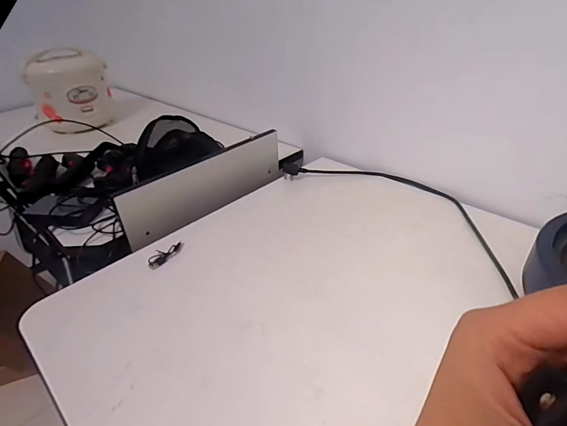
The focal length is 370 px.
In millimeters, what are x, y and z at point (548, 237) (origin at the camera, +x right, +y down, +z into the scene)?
(346, 32, 476)

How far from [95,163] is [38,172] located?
158 millimetres

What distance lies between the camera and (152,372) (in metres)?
0.43

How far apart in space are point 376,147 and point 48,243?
751 mm

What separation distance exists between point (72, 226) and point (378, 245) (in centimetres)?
55.9

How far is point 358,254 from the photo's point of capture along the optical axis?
1.950ft

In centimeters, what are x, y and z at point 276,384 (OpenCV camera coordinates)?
(-0.8, 19.9, 42.4)

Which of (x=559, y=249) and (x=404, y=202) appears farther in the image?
(x=404, y=202)

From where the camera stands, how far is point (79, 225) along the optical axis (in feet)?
2.24

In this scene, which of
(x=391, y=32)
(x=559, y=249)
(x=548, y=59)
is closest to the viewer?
(x=559, y=249)

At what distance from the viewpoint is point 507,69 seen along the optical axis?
715mm

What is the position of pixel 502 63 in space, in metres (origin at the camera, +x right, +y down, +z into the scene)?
(0.435, -0.297, 0.724)

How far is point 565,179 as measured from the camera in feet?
1.99

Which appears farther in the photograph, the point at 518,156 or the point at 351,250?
the point at 518,156

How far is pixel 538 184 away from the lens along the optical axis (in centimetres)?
64.0

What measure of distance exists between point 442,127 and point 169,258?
619 millimetres

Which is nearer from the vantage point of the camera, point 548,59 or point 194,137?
point 548,59

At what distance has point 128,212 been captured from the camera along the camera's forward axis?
0.64 m

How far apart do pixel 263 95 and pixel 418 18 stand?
566 millimetres

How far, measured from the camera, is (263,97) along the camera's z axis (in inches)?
48.88

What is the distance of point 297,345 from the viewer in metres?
0.47

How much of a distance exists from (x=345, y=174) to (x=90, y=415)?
0.64m

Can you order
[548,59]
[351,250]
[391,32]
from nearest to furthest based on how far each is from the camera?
[351,250] → [548,59] → [391,32]
